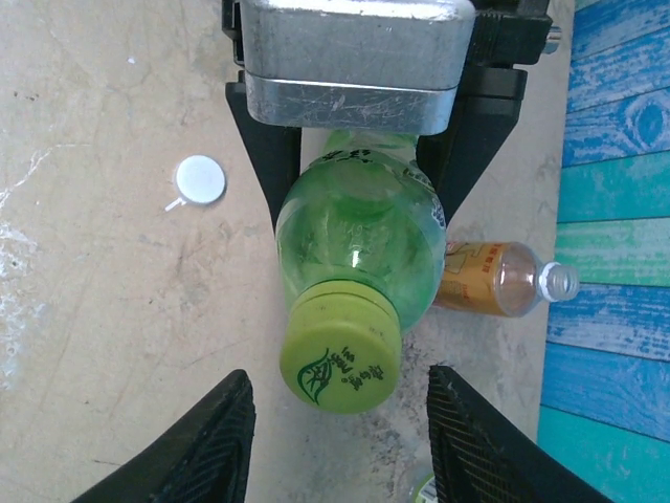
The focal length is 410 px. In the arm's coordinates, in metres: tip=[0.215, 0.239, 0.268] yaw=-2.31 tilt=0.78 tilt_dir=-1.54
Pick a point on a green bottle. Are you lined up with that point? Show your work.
Green bottle: at (361, 236)
Where the gripper would land, going straight down: (337, 387)
Offset right in the picture ≈ 0.018 m
Offset up in the picture ≈ 0.037 m
Picture right, in the arm's axes = (cos(yaw), sin(yaw)) = (cos(-2.31), sin(-2.31)) = (-0.674, -0.739)
Picture up, in the arm's axes = (-sin(yaw), cos(yaw)) = (0.739, -0.674)
Move = offset right × picture right + offset up × picture up = 0.018 × (-0.674, -0.739) + 0.037 × (0.739, -0.674) = (0.015, -0.038) m
Goal = tip + move = (0.215, 0.239) + (0.015, -0.038) = (0.230, 0.201) m
Length of the move = √(0.015² + (-0.038)²) = 0.041 m
Lined up (within 0.02 m)? 0.041 ≥ 0.02, so no
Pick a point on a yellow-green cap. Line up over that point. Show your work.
Yellow-green cap: at (340, 351)
Where the gripper would land, going straight down: (337, 387)
Offset right in the picture ≈ 0.000 m
Offset up in the picture ≈ 0.009 m
Picture right, in the arm's axes = (cos(yaw), sin(yaw)) = (cos(-2.31), sin(-2.31)) = (-0.674, -0.739)
Picture up, in the arm's axes = (-sin(yaw), cos(yaw)) = (0.739, -0.674)
Move = offset right × picture right + offset up × picture up = 0.000 × (-0.674, -0.739) + 0.009 × (0.739, -0.674) = (0.007, -0.006) m
Goal = tip + move = (0.215, 0.239) + (0.007, -0.006) = (0.222, 0.233) m
Length of the move = √(0.007² + (-0.006)²) = 0.009 m
Lined up before moving (within 0.02 m)? 0.009 < 0.02, so yes
